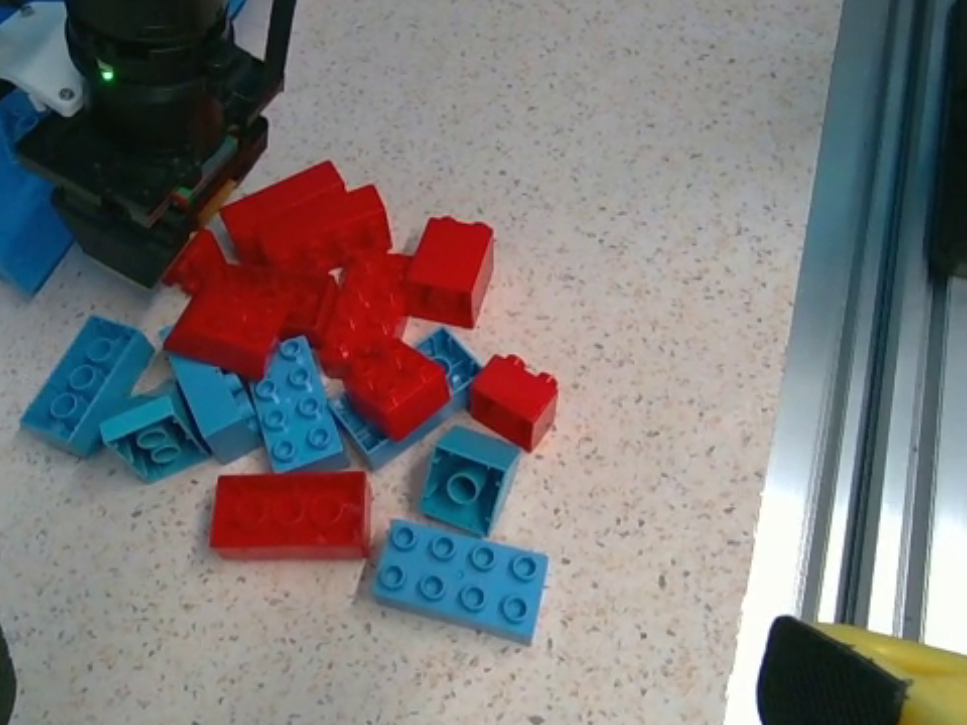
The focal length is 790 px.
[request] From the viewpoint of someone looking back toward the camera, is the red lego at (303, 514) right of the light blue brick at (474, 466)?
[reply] Yes.
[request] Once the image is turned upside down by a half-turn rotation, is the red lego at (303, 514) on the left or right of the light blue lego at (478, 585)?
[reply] Right.
